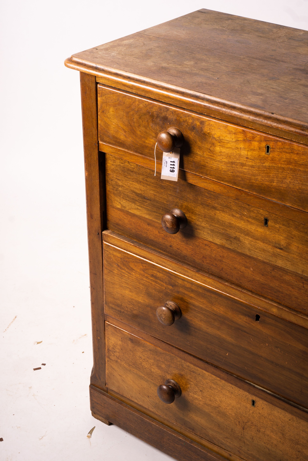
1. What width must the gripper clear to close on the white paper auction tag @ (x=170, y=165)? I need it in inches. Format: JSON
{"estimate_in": 1.3}
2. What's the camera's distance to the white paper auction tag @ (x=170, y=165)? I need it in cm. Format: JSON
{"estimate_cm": 153.9}
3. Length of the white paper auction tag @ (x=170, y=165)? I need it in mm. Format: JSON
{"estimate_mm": 65}
